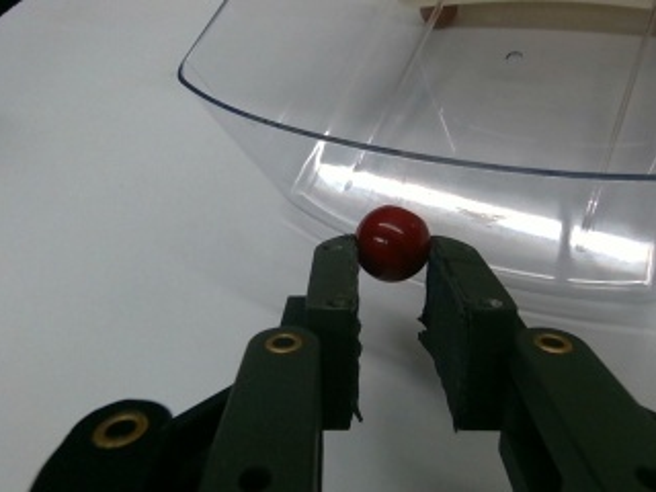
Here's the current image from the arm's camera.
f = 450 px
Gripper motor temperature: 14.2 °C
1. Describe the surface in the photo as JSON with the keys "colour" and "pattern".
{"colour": "white", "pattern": "plain"}
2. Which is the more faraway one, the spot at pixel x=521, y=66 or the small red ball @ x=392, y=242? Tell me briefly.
The spot at pixel x=521, y=66, I'd say.
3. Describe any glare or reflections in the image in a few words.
Bright reflections on the clear plastic
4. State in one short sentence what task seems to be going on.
The gripper is holding a small red ball beside a clear plastic container, perhaps to put it in or after taking it out.
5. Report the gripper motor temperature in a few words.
14.2 °C
